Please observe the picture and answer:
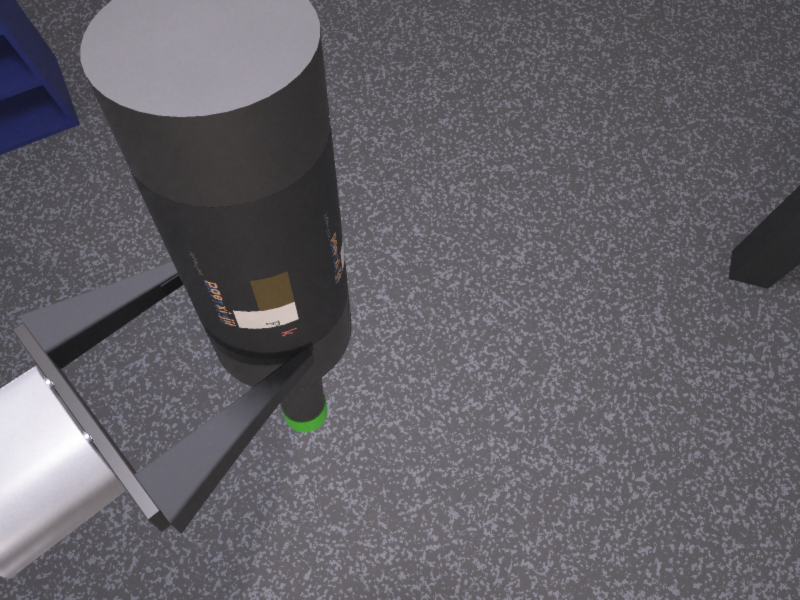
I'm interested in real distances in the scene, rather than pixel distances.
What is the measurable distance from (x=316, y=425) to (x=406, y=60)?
51.51 inches

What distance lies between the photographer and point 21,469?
27.1cm

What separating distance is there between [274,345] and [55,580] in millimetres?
1146

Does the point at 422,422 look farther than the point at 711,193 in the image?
No

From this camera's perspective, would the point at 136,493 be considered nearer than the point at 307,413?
Yes

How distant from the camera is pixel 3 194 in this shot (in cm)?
148.3

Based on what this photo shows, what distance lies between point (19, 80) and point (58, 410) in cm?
137.8

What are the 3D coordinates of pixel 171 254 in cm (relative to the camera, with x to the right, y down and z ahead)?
(-9.3, -1.9, 27.6)

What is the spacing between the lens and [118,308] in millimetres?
331

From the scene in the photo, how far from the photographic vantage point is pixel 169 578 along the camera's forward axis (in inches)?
47.16

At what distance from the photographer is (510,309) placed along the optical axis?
1.367 m

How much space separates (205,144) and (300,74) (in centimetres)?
3.6

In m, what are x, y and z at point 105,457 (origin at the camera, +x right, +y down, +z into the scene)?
(-0.125, 0.067, 0.287)

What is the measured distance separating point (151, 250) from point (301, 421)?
1.097 m

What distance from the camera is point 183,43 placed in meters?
0.216

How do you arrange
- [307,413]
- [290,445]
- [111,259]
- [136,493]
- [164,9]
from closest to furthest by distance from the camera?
[164,9], [136,493], [307,413], [290,445], [111,259]

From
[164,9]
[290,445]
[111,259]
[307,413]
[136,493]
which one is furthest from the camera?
[111,259]

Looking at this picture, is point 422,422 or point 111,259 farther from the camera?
point 111,259

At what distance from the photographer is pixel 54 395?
0.289m

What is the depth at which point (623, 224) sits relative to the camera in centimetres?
143.1

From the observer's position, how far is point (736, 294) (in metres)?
1.371

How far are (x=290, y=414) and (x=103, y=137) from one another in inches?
51.92

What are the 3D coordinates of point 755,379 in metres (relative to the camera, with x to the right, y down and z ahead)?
(0.685, 0.153, 1.307)
